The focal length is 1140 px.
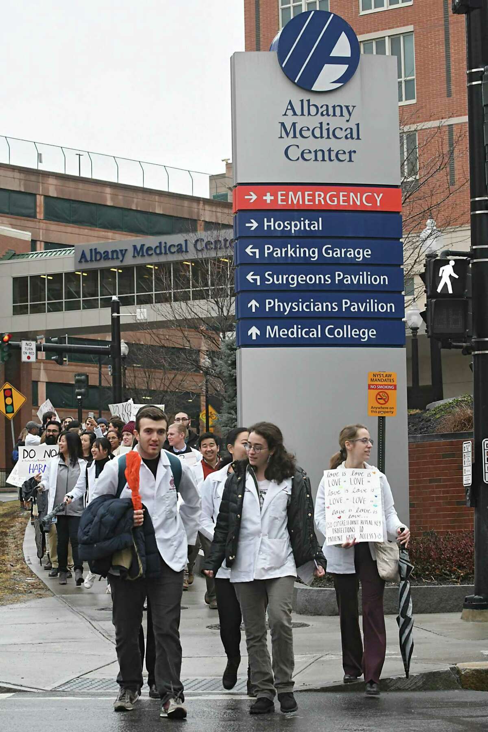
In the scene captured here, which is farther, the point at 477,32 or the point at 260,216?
the point at 260,216

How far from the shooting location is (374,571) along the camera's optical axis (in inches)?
333

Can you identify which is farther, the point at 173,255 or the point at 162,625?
the point at 173,255

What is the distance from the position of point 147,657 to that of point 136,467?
1.72m

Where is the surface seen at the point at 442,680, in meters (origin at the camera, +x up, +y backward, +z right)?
(-2.37, -8.59, 1.49)

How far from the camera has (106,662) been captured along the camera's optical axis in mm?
9602

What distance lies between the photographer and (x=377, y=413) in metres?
14.1

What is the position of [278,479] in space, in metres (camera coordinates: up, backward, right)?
(-0.80, -8.02, 0.24)

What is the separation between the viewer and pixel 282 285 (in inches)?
566

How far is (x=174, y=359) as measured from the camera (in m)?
42.5

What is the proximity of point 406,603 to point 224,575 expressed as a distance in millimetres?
1411

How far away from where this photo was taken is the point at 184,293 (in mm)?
42156

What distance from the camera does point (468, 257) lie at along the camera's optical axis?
11.9m

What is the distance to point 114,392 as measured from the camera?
2977 cm

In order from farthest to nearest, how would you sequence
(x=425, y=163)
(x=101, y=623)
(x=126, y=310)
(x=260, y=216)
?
(x=126, y=310), (x=425, y=163), (x=260, y=216), (x=101, y=623)

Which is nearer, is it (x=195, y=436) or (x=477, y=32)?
(x=477, y=32)

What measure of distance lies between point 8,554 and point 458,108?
105 ft

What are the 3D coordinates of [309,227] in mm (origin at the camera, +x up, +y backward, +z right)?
(1769, -14539, 831)

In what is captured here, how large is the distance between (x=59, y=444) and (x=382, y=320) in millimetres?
4692

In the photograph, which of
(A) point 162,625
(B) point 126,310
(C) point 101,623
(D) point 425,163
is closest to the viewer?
(A) point 162,625

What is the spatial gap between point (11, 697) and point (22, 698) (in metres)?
0.09

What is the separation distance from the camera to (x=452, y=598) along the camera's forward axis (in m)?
12.3

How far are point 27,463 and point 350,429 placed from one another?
1143cm
